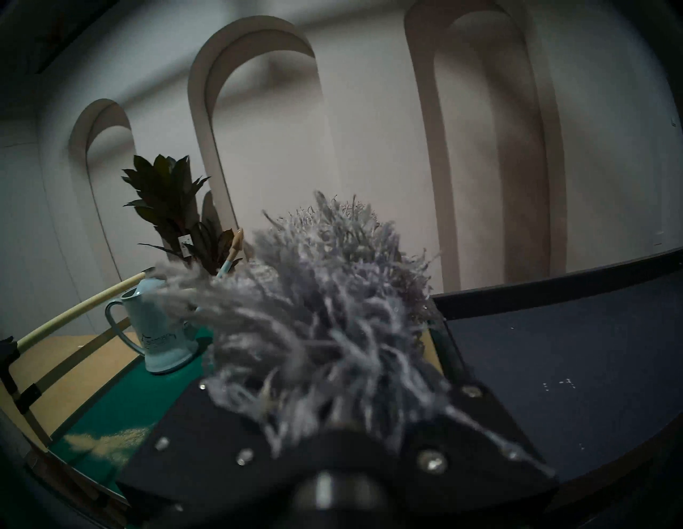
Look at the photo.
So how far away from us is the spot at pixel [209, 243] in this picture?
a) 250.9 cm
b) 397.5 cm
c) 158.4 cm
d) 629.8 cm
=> c) 158.4 cm
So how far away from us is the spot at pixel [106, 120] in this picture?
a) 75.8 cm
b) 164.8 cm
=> b) 164.8 cm
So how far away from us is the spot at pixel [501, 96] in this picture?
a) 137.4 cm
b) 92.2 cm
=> a) 137.4 cm
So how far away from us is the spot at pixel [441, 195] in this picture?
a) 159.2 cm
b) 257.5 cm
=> a) 159.2 cm
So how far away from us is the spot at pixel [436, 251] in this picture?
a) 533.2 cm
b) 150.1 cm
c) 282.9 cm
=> b) 150.1 cm
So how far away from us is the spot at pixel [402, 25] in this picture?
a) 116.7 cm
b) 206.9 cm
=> a) 116.7 cm
